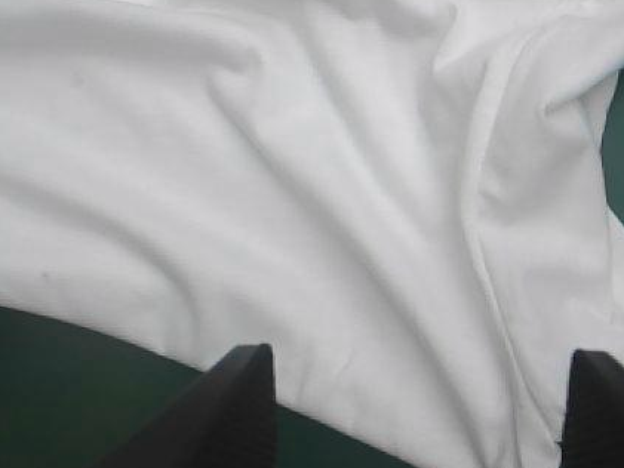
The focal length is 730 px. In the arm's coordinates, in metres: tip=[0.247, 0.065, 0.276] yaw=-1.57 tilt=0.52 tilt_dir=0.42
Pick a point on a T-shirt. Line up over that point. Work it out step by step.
T-shirt: at (309, 154)
Spot straight below the gripper: (509, 336)
Offset right in the picture ≈ -0.091 m
Offset up in the picture ≈ 0.076 m
Picture right, in the arm's axes = (cos(yaw), sin(yaw)) = (cos(-1.57), sin(-1.57)) = (0.001, -1.000)
Picture up, in the arm's axes = (-sin(yaw), cos(yaw)) = (1.000, 0.001)
Move = offset right × picture right + offset up × picture up = -0.091 × (0.001, -1.000) + 0.076 × (1.000, 0.001) = (0.076, 0.091) m
Target = tip + move = (0.247, 0.065) + (0.076, 0.091) = (0.323, 0.156) m
Length of the move = √(0.076² + 0.091²) = 0.119 m
Lined up already (within 0.02 m)? 0.119 ≥ 0.02, so no
